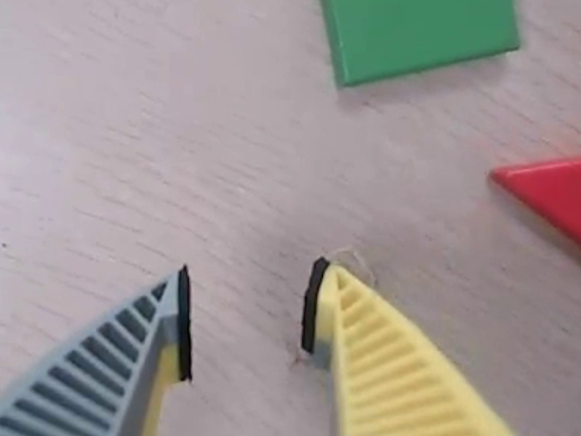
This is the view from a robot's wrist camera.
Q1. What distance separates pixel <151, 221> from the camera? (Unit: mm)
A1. Depth: 146 mm.

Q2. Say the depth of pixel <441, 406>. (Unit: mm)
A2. Approximately 96 mm.

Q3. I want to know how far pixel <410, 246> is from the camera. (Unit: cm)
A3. 15.4 cm, roughly.

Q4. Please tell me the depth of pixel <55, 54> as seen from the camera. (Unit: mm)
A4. Pixel <55, 54> sits about 139 mm away.

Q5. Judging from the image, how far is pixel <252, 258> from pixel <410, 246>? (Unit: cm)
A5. Somewhere around 3.5 cm.

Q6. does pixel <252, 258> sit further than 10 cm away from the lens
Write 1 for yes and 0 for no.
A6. 1

